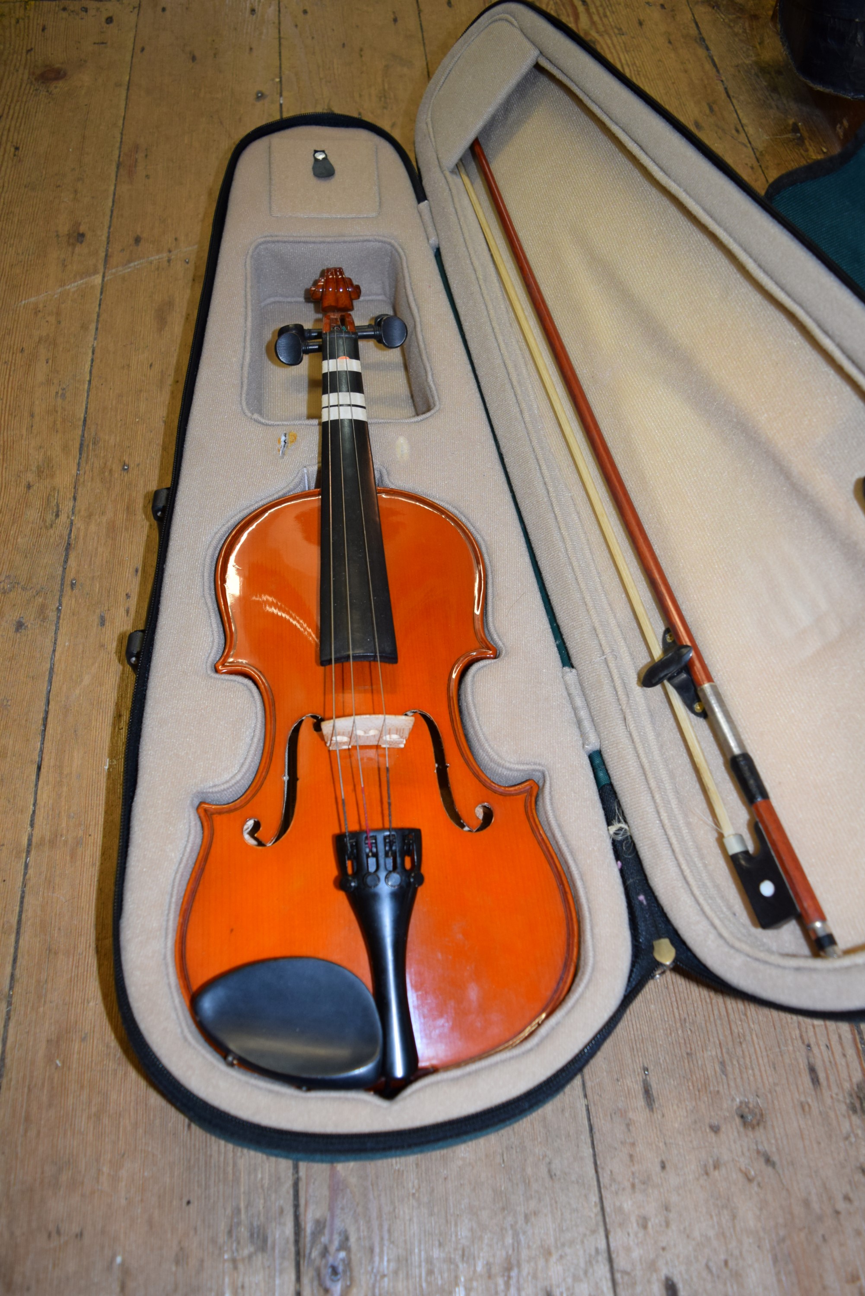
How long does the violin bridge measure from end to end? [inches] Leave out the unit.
1.9
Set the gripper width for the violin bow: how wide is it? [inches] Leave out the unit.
1.0
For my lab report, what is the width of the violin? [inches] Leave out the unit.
7.0
